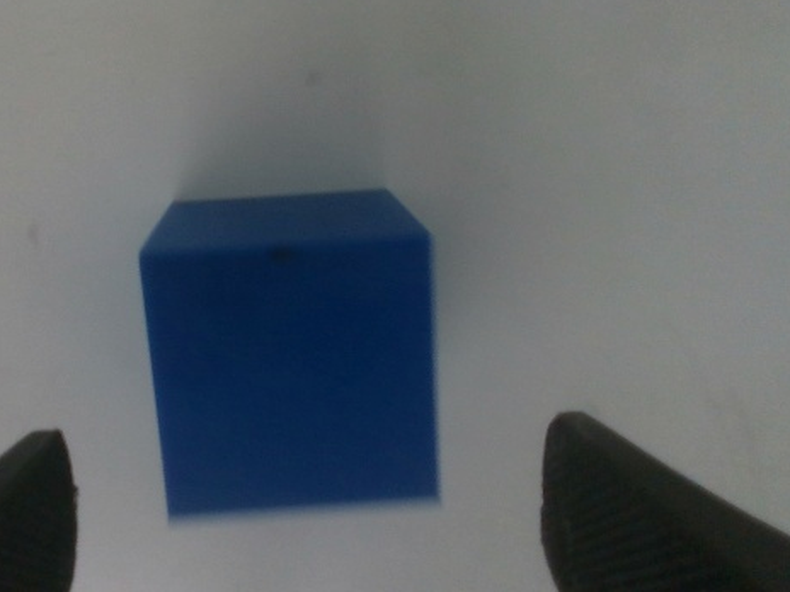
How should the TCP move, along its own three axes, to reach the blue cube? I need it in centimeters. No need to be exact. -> 0 left, then 1 up, then 2 forward
